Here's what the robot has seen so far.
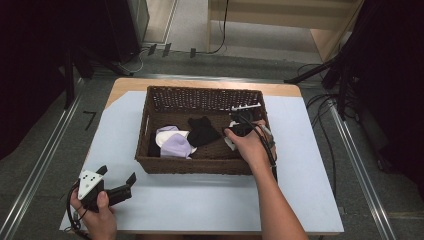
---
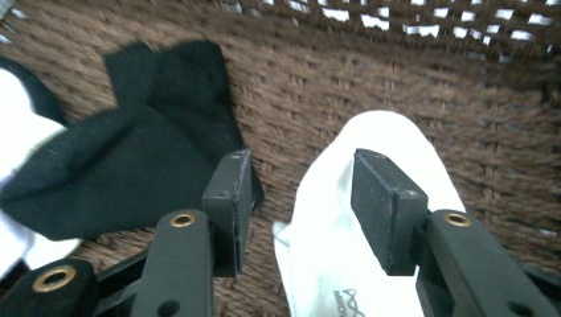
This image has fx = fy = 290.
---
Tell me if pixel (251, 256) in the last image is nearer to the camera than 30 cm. Yes
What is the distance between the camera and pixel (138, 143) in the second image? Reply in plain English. It's 13.8 cm away.
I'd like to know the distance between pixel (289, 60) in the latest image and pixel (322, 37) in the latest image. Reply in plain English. Best guess: 2.5 cm.
